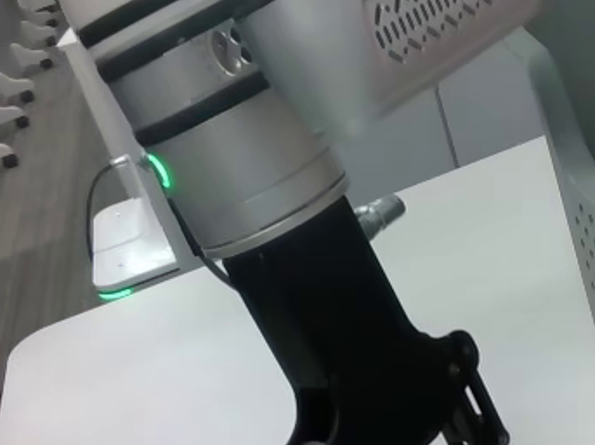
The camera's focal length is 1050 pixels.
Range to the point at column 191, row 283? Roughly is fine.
Around 73 cm
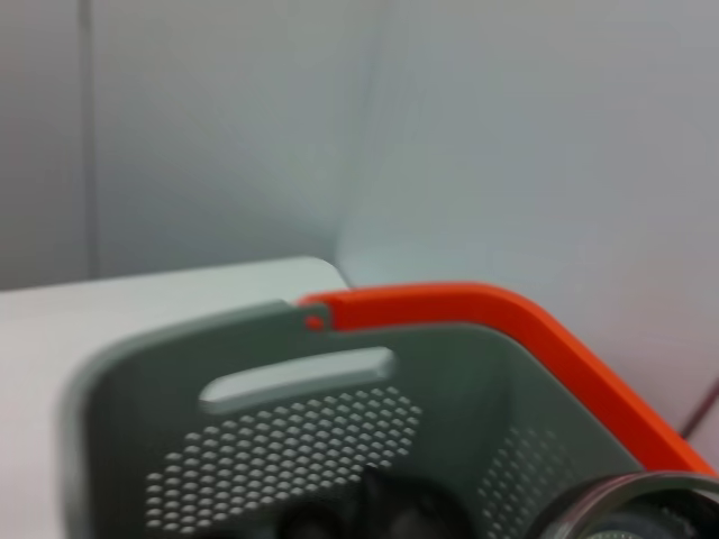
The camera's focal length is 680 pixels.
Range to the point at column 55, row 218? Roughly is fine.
Around 75 cm
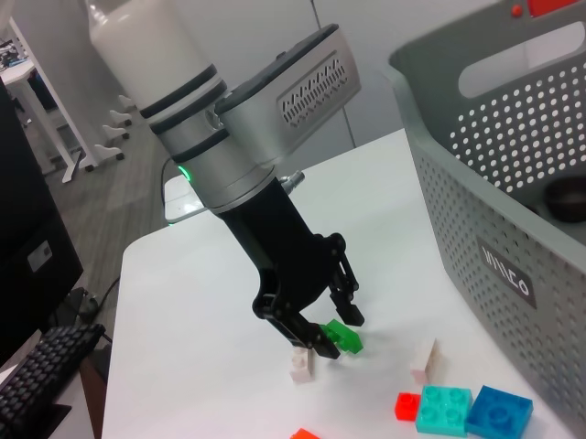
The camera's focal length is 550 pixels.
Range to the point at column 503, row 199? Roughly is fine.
Around 27 cm
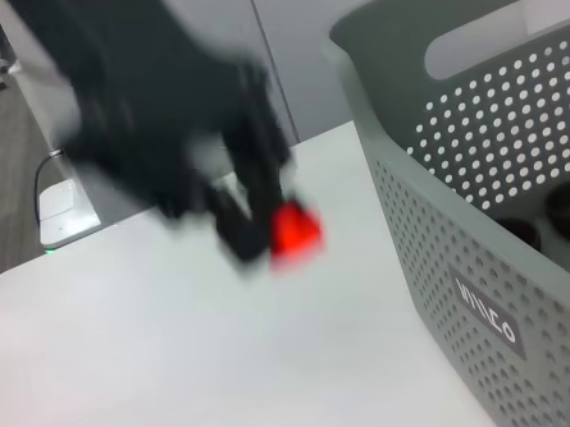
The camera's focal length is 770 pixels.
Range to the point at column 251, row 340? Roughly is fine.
Around 51 cm
